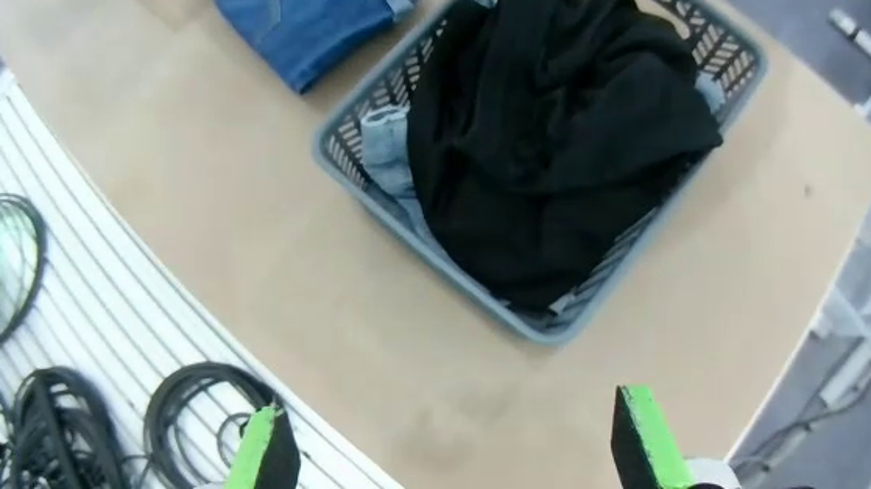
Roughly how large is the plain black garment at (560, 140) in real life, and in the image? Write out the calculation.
True span ≈ 19.8 cm
Edges: (446, 26), (639, 219)
Span in pixels = sqrt((639 - 446)^2 + (219 - 26)^2) = 273 px
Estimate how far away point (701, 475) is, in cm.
10.0
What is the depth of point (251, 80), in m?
0.52
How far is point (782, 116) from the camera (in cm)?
52.2
